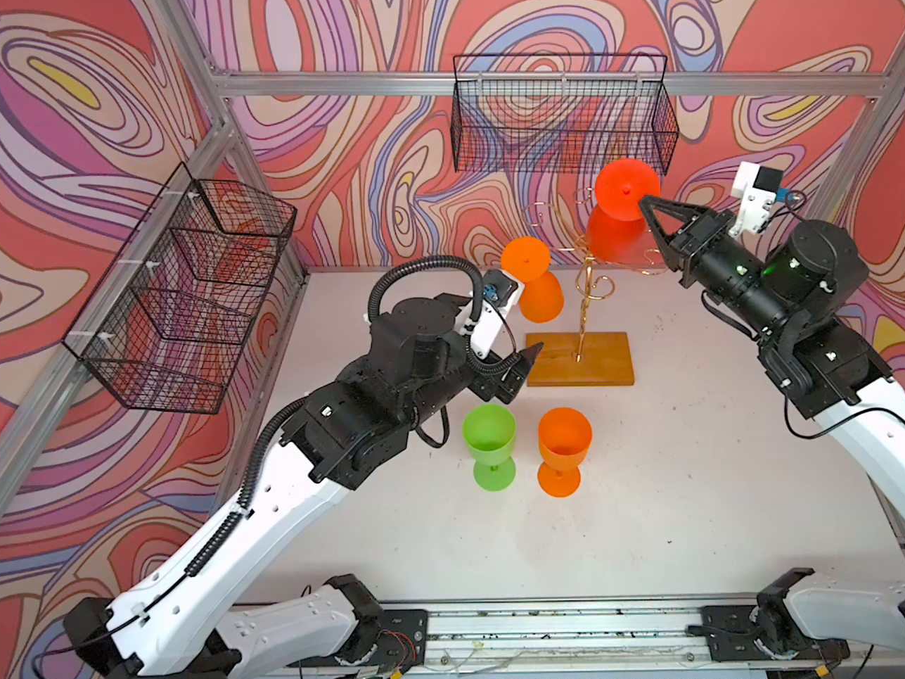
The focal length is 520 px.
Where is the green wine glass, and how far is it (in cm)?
(491, 427), 83.7 cm
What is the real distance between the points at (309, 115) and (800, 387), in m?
0.954
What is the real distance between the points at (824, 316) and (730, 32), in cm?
64.9
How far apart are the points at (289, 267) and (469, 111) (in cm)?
57.6
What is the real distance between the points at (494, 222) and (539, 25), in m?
0.424
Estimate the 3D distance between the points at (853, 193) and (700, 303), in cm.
76.1
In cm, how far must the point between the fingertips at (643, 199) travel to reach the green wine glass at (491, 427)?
44.0
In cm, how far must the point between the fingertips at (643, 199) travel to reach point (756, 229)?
12.6
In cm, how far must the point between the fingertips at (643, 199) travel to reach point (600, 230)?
13.4
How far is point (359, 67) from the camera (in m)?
0.928
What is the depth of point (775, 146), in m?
1.058
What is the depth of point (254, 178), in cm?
104.9
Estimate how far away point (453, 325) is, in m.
0.459
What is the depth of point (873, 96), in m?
0.947
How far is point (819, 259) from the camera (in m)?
0.436
